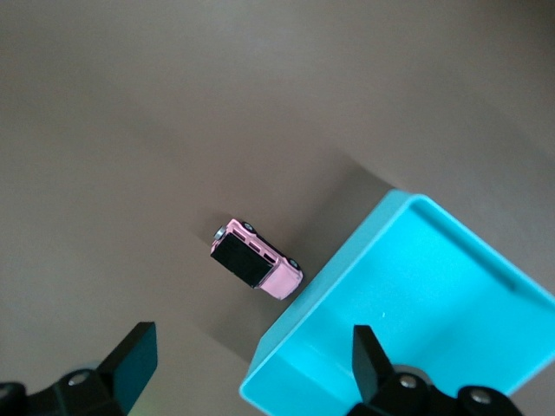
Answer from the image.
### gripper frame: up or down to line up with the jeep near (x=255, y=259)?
Down.

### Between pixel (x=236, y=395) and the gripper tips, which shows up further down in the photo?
Pixel (x=236, y=395).

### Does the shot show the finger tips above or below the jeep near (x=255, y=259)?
Below.

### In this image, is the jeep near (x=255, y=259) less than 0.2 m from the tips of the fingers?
No.

